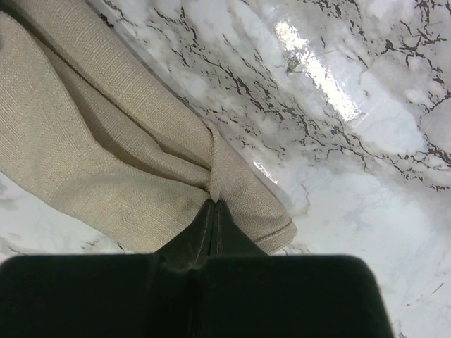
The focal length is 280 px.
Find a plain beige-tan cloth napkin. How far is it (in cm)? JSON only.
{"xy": [97, 140], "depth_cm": 12.4}
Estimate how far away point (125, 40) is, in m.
0.12
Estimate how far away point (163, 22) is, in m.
0.12
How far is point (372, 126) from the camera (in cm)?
14.1
